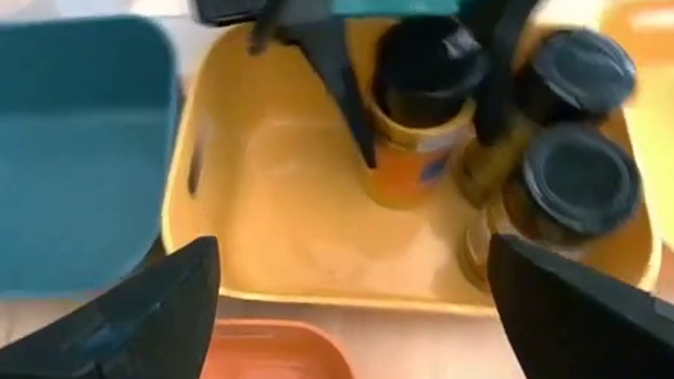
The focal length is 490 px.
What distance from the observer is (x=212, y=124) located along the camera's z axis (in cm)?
25.7

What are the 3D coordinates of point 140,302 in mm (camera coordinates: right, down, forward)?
(-29, 16, 72)

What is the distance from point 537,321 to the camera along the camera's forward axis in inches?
3.66

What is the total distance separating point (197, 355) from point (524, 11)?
19.0cm

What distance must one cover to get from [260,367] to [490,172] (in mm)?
162

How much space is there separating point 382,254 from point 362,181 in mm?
45

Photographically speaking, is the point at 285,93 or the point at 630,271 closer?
the point at 630,271

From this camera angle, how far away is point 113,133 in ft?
1.047

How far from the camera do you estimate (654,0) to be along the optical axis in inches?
11.17

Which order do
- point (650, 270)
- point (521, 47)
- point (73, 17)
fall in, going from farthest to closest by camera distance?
point (73, 17) → point (521, 47) → point (650, 270)

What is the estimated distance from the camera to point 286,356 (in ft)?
0.882

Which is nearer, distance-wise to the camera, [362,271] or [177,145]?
[177,145]

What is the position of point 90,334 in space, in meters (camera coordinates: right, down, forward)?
(-0.032, 0.019, 0.063)

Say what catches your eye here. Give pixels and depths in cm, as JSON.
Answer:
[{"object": "yellow tray", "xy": [283, 204], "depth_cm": 30.2}]

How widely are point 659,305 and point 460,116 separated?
14.8 cm

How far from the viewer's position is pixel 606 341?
0.252 ft

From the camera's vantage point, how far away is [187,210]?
9.01 inches

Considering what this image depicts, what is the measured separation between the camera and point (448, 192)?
0.299 meters
